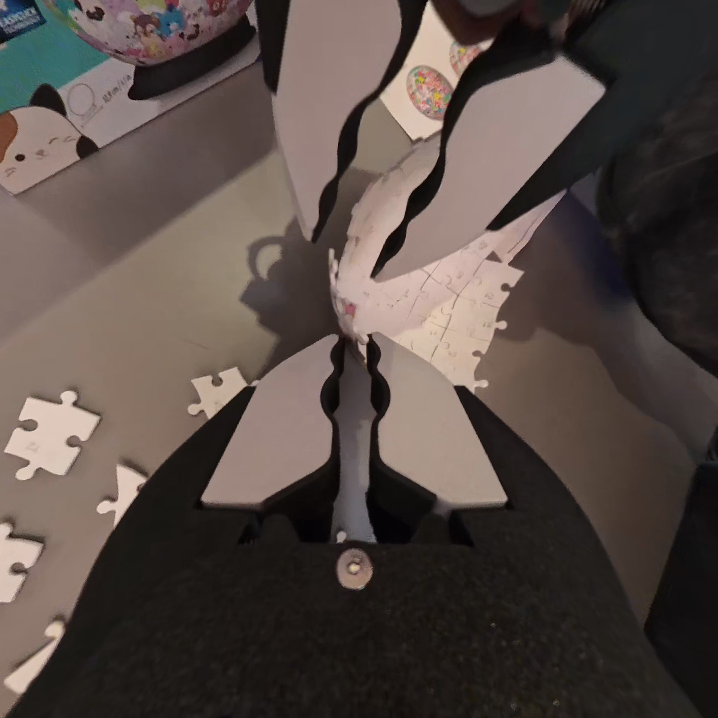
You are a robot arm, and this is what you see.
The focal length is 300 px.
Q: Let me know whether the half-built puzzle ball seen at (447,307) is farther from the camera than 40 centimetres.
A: No
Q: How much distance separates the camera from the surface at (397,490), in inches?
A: Around 2.7 inches
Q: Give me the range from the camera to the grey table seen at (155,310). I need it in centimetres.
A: Around 15.9 centimetres
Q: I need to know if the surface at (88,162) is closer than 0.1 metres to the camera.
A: No
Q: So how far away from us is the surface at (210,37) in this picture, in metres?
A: Around 0.154 metres
